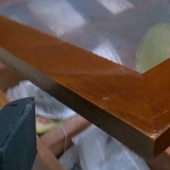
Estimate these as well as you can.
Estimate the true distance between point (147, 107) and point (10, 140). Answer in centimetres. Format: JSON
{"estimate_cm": 3.9}
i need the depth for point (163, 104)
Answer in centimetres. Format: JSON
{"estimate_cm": 7.6}
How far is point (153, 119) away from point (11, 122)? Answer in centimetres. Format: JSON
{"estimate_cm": 4.1}
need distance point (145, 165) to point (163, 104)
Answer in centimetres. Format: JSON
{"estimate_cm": 9.7}
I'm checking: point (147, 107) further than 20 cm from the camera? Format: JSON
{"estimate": false}
